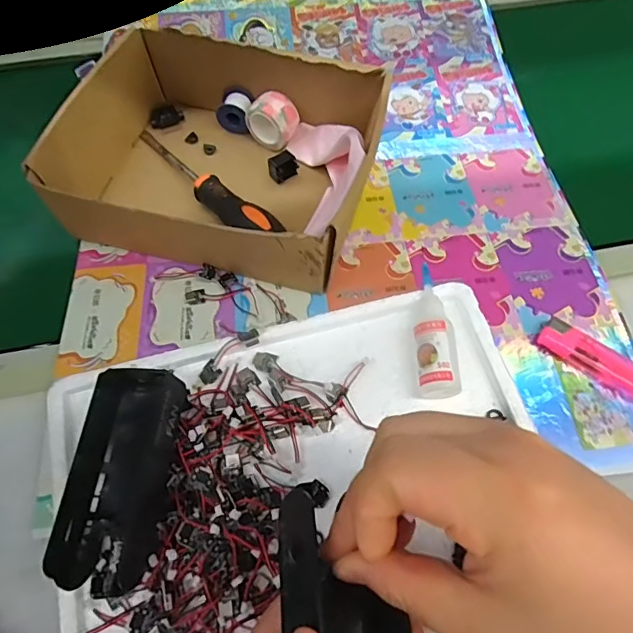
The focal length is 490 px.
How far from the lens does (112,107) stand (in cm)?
40.0

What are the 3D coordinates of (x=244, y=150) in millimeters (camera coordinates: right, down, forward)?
(-62, -143, 426)

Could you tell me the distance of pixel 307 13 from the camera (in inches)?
19.70

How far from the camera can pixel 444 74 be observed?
47.5cm

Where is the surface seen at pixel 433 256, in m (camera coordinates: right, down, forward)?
(0.088, -0.046, 0.374)

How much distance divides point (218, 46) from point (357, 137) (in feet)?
0.477

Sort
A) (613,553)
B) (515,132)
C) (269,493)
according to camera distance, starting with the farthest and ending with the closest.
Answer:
(515,132) → (269,493) → (613,553)

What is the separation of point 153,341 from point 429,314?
18.6 cm

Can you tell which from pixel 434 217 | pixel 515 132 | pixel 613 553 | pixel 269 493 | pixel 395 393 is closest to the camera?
pixel 613 553

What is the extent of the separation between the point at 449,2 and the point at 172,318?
1.418 ft

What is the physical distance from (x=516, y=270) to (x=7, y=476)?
14.27 inches

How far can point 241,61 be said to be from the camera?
0.398m

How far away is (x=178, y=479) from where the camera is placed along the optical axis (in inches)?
10.63

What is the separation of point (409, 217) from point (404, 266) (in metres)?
0.049

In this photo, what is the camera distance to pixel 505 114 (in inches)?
17.90

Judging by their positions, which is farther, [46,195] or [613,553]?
[46,195]

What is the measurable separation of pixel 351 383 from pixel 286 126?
226 millimetres

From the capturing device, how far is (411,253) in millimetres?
376

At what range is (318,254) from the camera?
1.022 ft

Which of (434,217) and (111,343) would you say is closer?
(111,343)

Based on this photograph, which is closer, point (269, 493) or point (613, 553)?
point (613, 553)

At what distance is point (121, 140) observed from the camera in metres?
0.418

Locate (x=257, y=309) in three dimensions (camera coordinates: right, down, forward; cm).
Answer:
(-4.2, -0.5, 35.0)
